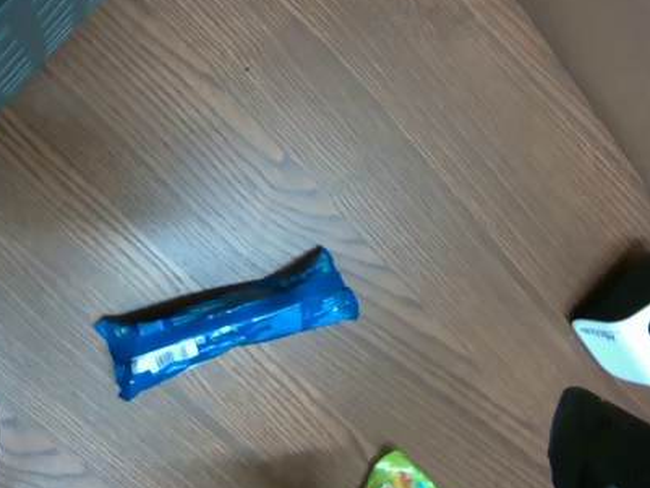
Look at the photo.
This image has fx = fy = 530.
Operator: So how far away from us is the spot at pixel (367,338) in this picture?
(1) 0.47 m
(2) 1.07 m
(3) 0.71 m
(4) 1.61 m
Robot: 1
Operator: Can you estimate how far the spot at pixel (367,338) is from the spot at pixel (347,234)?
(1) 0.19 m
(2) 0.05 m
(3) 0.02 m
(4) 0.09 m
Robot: 4
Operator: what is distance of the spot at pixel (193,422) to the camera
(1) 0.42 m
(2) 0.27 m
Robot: 1
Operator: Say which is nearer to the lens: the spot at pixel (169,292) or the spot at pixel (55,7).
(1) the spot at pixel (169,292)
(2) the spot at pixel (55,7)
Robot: 2
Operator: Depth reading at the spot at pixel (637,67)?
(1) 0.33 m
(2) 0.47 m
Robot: 2
